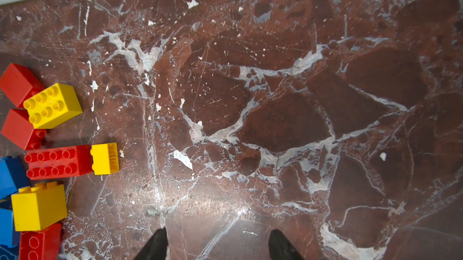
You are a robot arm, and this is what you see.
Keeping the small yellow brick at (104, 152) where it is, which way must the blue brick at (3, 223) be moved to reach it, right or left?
Right.
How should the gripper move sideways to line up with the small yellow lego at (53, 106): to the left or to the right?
Left.
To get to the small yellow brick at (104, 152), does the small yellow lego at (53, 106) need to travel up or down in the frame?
Down.
